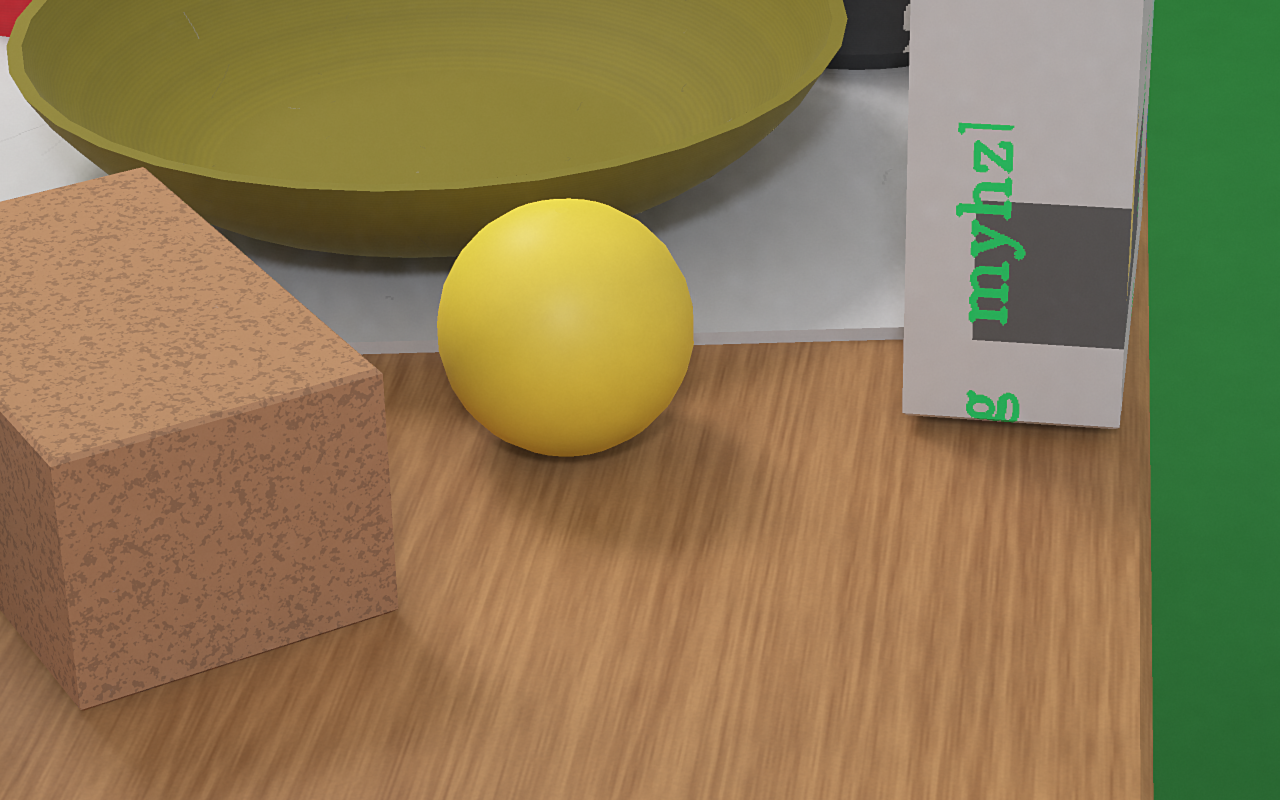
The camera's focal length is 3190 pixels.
Estimate the real-world distance between the box at pixel (175, 447) and the bowl at pixel (416, 104). A rough figure will do. Say it as you would aloud. Nine inches
More than 46 inches between the camera and the point at (1240, 554)? (yes/no) Yes
For this photo, is the box at pixel (175, 447) or the bowl at pixel (416, 104) closer to the camera? The box
Any idea how far the ball at pixel (565, 327) is from the point at (1240, 554)? A rough figure will do. Say it as you would aloud. Sixty inches
Which lies at a shorter distance from the camera: the point at (1033, 710) or the point at (881, 20)? The point at (1033, 710)
Going by depth from the camera, is the point at (40, 234) the nearer one relative to the point at (702, 113)? (yes/no) Yes
Distance between the point at (40, 234) and the point at (453, 378) please
A rough figure will do. Say it as you would aloud. Three inches
Let me know the depth of the ball at pixel (565, 327). A rough figure will do. Say it as you would aloud. Twenty-one inches
